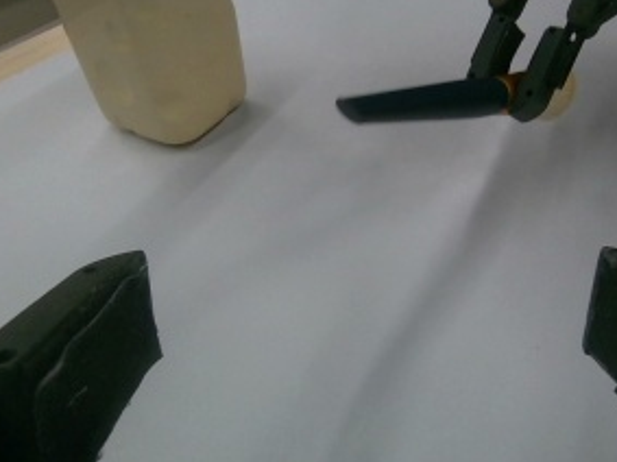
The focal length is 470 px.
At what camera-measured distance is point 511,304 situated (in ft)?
0.718

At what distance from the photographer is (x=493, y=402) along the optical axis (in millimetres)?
187

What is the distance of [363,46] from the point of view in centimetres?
40.1

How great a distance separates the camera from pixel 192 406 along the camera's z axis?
19.3 centimetres

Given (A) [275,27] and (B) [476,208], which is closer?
(B) [476,208]

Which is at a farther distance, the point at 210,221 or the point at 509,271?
the point at 210,221

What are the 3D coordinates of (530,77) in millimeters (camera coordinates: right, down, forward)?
(98, -68, 206)

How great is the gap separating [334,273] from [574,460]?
126 mm

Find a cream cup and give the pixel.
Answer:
(153, 51)

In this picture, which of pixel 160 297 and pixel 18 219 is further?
pixel 18 219

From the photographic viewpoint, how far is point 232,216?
26.8 centimetres

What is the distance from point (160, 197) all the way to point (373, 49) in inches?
8.92

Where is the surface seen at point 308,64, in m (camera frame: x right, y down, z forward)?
(0.000, -0.135, 0.386)

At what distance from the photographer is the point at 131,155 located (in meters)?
0.312

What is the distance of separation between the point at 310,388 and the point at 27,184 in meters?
0.224

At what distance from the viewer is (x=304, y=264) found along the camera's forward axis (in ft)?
0.791

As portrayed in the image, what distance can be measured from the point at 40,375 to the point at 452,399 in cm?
16.5

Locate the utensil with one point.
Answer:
(424, 99)

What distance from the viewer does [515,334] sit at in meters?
0.207
